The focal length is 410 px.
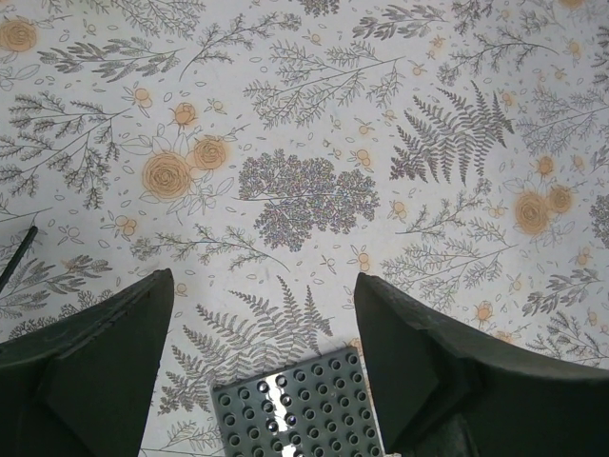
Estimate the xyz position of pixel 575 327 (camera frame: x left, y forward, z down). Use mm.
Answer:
(-279, 446, 103)

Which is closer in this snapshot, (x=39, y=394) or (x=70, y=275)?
(x=39, y=394)

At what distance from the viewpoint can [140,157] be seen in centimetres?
32.5

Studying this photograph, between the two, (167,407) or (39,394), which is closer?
(39,394)

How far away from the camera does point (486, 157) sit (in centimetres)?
43.4

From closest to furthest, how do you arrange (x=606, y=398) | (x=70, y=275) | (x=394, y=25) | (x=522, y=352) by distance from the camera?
(x=606, y=398)
(x=522, y=352)
(x=70, y=275)
(x=394, y=25)

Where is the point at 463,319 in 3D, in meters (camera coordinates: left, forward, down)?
(-0.152, 0.406, 0.087)

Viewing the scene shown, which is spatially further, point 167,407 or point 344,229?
point 344,229

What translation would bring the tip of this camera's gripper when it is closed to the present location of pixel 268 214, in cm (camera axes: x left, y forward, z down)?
(1.6, 20.6, -3.2)

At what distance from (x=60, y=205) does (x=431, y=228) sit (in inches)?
12.91

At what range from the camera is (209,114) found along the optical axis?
347 mm

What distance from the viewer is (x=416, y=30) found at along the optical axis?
423 millimetres

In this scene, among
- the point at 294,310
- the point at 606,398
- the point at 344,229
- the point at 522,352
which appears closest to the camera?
the point at 606,398

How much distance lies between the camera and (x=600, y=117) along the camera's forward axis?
0.488 m

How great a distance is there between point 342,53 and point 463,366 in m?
0.375

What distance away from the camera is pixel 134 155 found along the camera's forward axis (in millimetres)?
324

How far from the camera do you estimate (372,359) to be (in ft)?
0.411

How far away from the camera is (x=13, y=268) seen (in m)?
0.286

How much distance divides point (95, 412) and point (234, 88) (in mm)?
320

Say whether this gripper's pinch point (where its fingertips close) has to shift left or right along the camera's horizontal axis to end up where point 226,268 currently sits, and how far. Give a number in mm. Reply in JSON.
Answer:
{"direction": "left", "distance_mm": 50}

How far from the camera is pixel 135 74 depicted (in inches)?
13.01

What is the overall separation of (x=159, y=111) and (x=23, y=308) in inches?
7.39

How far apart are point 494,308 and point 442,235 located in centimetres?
9.1

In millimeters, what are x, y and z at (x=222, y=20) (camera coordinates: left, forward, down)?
(74, 359, -185)

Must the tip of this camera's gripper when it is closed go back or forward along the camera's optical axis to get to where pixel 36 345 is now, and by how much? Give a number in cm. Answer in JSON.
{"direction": "back", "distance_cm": 7.2}

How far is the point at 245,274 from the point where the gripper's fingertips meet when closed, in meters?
0.199

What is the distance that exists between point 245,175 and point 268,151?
1.21 inches
